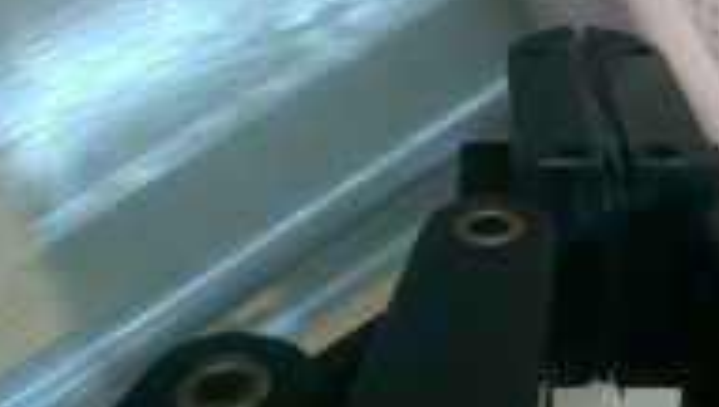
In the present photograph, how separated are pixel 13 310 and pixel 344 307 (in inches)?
4.50

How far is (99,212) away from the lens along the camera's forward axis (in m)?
0.319

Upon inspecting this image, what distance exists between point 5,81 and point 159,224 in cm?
7.7

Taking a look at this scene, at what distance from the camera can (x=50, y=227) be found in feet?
1.051

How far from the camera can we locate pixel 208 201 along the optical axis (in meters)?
0.316

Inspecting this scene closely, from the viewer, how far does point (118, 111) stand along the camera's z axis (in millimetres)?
321

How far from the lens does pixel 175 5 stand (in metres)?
0.322

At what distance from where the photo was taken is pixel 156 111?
1.051 feet

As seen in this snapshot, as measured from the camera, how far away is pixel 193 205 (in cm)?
31.7

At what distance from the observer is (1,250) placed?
321 millimetres

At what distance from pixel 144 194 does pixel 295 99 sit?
0.063m

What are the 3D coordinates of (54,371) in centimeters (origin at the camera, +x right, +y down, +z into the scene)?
(-10.3, 5.7, 31.6)

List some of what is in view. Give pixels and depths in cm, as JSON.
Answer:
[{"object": "rack", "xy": [156, 47], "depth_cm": 32.1}]

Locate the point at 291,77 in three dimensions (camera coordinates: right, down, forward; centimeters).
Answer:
(-2.4, -4.8, 31.8)

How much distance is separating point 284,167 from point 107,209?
0.209 ft
